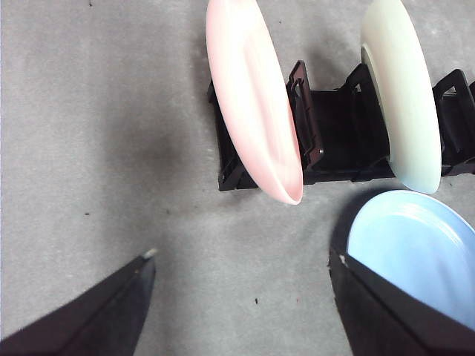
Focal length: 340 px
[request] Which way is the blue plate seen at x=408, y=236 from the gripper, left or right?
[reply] Right, that's it.
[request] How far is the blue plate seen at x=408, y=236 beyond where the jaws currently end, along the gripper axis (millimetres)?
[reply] 238 millimeters.
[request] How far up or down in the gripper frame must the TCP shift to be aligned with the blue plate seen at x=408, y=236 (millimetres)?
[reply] The up/down move of the end effector in its own frame that lines it up with the blue plate seen at x=408, y=236 is 129 millimeters down.
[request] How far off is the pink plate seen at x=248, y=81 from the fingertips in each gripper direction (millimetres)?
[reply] You'd move 2 millimeters to the right, 53 millimeters up and 132 millimeters forward.
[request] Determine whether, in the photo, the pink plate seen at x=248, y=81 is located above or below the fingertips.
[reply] The pink plate seen at x=248, y=81 appears above the fingertips in the photo.
